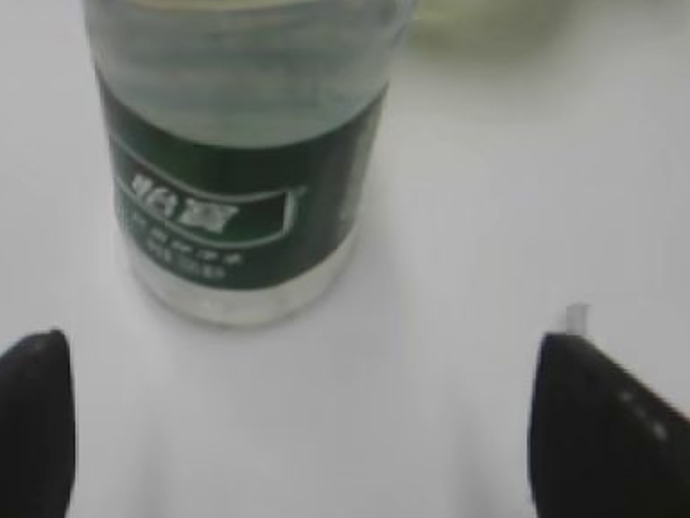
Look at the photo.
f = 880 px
The camera depth at the surface at <549, 357> is 11 centimetres.
Of the surface at <321, 228> and the surface at <490, 103>, the lower depth value goes to the surface at <321, 228>.
Of the surface at <156, 156> and the surface at <488, 345>, the camera is closer to the surface at <156, 156>.
Measured in 3D, the distance from the surface at <490, 103> to the surface at <321, 228> is 10 centimetres.
